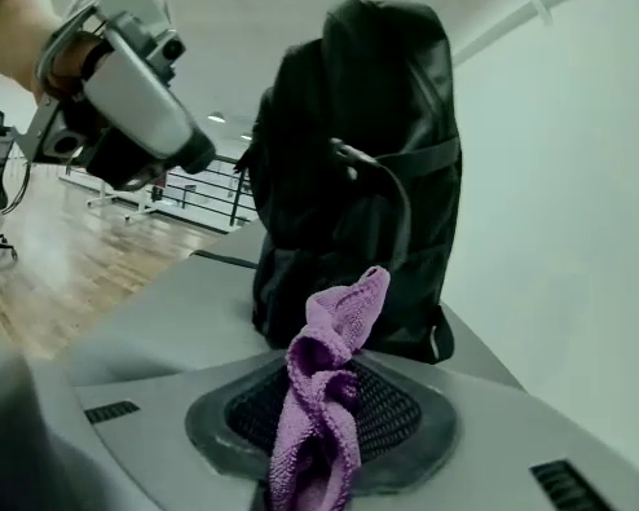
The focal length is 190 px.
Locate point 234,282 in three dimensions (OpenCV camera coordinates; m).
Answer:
(-0.178, 0.057, 0.390)

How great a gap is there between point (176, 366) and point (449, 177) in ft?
1.229

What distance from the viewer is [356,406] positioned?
8.1cm

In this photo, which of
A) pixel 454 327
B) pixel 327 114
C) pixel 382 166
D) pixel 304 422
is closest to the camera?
pixel 304 422

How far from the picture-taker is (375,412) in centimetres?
7.0

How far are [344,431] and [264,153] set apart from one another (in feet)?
0.837

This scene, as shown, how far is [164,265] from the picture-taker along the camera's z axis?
4.891ft

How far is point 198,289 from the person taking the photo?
0.332m

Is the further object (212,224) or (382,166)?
(212,224)

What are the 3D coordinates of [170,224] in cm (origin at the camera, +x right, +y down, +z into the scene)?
(-201.5, -41.3, 225.9)

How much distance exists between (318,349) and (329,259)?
0.385ft

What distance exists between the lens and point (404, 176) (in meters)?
0.146

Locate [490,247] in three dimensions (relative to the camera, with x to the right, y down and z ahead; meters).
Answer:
(0.547, -0.024, 0.500)

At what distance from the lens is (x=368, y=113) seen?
0.155 meters

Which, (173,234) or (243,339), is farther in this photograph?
(173,234)

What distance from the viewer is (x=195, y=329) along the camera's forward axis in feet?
0.821

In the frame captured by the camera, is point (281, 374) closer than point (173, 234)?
Yes

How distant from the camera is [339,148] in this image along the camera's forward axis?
148 millimetres

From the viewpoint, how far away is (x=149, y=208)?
2.315 m

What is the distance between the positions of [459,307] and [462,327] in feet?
0.329

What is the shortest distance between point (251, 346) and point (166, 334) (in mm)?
122

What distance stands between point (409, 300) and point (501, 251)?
1.684 feet

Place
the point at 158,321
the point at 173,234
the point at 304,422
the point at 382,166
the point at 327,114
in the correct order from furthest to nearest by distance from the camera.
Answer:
1. the point at 173,234
2. the point at 158,321
3. the point at 327,114
4. the point at 382,166
5. the point at 304,422
